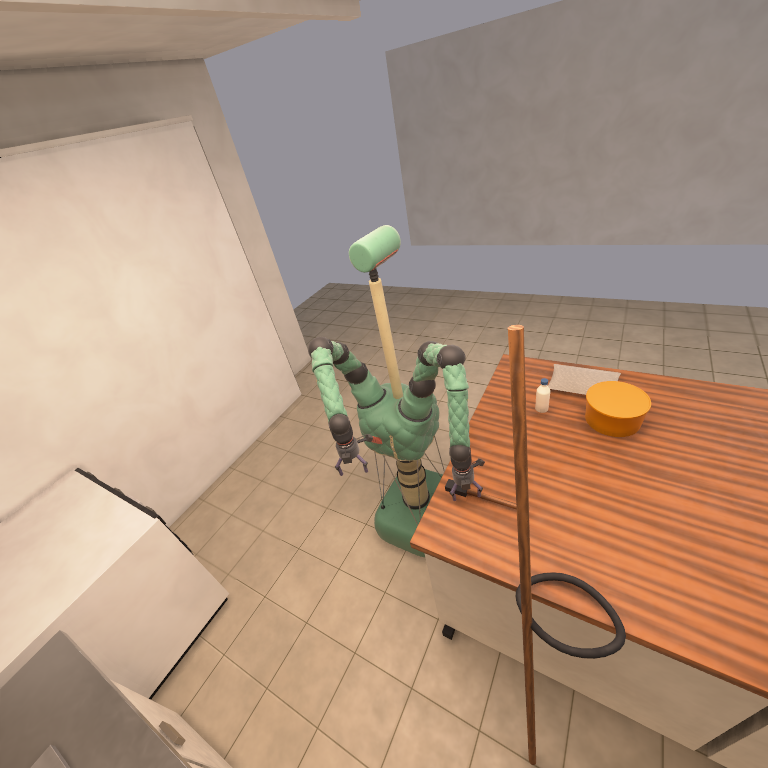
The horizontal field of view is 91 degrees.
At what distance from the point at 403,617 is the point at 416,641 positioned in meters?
0.133

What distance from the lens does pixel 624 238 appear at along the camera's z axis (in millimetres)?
5226

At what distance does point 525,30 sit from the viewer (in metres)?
4.445

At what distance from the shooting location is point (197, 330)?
274.3 cm

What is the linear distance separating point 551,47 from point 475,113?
106.0 cm

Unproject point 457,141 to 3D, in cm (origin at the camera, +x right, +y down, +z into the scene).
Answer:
(107.0, -353.2, 548.9)

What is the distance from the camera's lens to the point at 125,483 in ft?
8.170

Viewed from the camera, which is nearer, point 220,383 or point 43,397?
point 43,397

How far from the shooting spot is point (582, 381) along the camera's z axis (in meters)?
1.914

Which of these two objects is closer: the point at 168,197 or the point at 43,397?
the point at 43,397

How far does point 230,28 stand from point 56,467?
2.653 metres

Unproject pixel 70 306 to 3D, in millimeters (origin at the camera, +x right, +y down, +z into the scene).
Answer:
(-1723, -426, 2071)

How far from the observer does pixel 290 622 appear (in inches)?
84.22

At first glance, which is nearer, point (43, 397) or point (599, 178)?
point (43, 397)

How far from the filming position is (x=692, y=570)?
3.905ft

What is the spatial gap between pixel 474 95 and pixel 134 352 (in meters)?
5.332

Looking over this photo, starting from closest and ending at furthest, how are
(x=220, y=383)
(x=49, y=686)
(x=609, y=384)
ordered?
(x=49, y=686) < (x=609, y=384) < (x=220, y=383)

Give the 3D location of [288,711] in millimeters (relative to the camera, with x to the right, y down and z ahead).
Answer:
(-462, 1583, 1822)

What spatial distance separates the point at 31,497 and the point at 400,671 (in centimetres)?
217.9

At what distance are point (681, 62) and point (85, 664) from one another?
665.9cm

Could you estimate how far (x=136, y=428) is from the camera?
2.490 meters

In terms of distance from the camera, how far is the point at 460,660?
1.859 meters

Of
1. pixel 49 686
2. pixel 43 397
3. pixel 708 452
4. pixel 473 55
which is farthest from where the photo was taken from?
pixel 473 55
